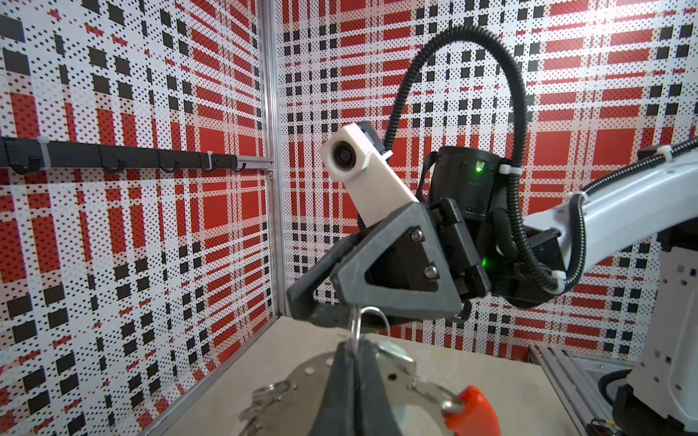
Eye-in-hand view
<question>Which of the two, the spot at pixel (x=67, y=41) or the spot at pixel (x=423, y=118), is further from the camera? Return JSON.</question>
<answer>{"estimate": "spot at pixel (x=423, y=118)"}</answer>
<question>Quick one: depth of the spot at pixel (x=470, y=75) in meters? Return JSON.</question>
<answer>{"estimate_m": 0.587}</answer>
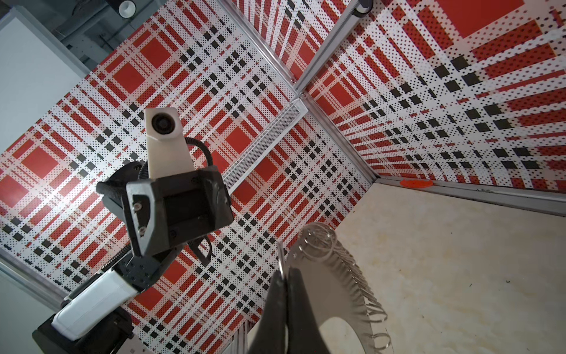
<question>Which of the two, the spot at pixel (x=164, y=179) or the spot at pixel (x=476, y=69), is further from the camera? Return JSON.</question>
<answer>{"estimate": "spot at pixel (x=476, y=69)"}</answer>
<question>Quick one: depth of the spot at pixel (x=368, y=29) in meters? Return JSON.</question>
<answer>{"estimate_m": 0.396}</answer>
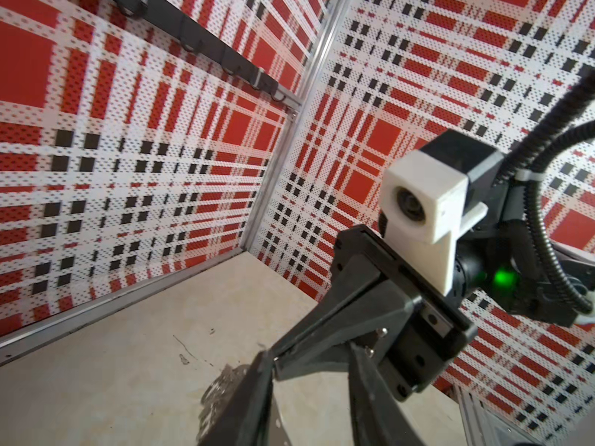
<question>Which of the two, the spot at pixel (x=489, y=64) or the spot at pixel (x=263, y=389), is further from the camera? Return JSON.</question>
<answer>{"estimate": "spot at pixel (x=489, y=64)"}</answer>
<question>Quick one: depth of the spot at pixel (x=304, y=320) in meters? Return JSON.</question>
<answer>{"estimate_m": 0.142}</answer>
